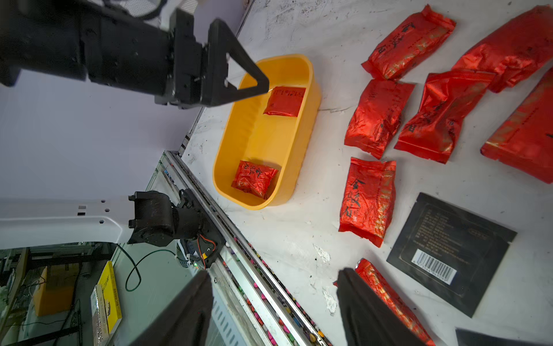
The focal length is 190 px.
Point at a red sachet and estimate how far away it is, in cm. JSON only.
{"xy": [423, 31], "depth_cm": 24.6}
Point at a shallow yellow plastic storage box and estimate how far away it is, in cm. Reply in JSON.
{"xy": [265, 139], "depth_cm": 39.7}
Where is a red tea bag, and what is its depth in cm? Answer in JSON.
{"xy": [375, 120], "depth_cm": 25.5}
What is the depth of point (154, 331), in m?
0.060
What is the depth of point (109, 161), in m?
0.570
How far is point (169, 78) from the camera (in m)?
0.174
